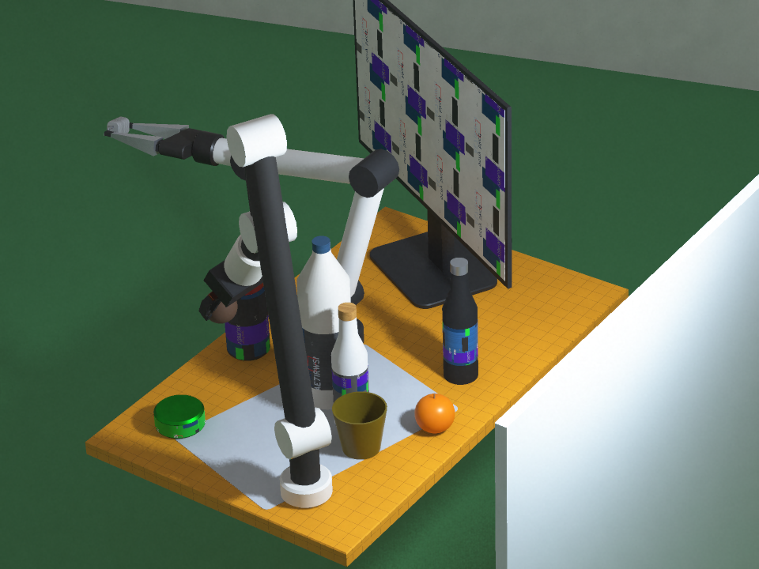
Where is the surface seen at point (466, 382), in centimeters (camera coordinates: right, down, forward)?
(14.8, 16.7, 408.8)

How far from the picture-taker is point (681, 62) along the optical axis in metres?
6.225

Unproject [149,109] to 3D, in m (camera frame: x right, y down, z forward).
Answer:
(-0.597, -0.455, 6.213)

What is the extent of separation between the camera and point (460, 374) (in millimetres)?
4077

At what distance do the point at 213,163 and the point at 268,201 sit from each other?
597 mm

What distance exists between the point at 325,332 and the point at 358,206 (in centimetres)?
21.9

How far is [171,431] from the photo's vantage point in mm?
3974

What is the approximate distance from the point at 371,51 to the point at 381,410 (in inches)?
29.97

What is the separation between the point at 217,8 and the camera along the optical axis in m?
6.630

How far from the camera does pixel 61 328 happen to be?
5.386 metres

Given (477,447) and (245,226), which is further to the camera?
(477,447)

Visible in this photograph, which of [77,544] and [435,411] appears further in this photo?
[77,544]

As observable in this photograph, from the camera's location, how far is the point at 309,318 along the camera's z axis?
394.5 centimetres

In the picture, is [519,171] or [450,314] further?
[519,171]

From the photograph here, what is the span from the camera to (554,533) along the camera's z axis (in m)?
3.613

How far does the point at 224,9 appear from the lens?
662.3cm

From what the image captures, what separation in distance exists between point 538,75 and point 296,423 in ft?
8.913
